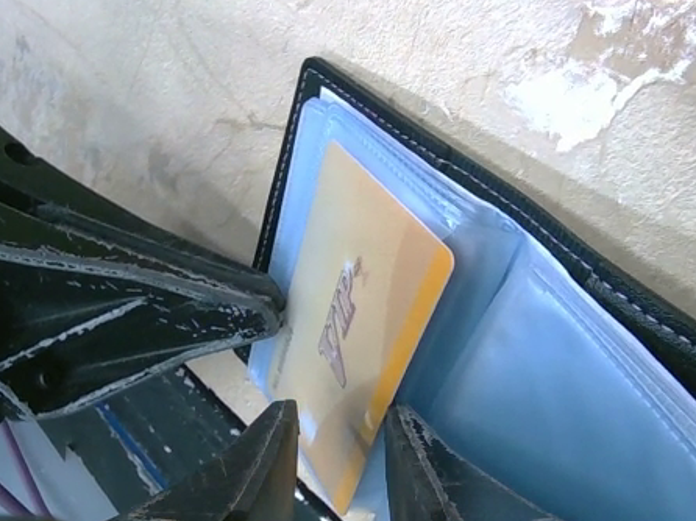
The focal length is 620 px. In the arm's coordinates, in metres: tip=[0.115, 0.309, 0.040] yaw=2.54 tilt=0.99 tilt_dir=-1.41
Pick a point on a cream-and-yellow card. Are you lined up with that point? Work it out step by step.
Cream-and-yellow card: at (370, 276)
Going straight down, the gripper lands at: (369, 405)
Error right in the picture ≈ 0.000 m
Error up in the picture ≈ 0.033 m
Picture right, in the arm's axes = (cos(yaw), sin(yaw)) = (cos(2.54), sin(2.54)) = (-0.824, 0.566)
Picture up, in the arm's axes = (-sin(yaw), cos(yaw)) = (-0.566, -0.824)
Move = error right × picture right + error up × picture up = 0.000 × (-0.824, 0.566) + 0.033 × (-0.566, -0.824) = (-0.019, -0.027) m
Target = tip + move = (0.115, 0.309) + (-0.019, -0.027) = (0.096, 0.282) m
Distance to move = √((-0.019)² + (-0.027)²) = 0.033 m
Lined up (within 0.02 m)? 0.033 ≥ 0.02, so no
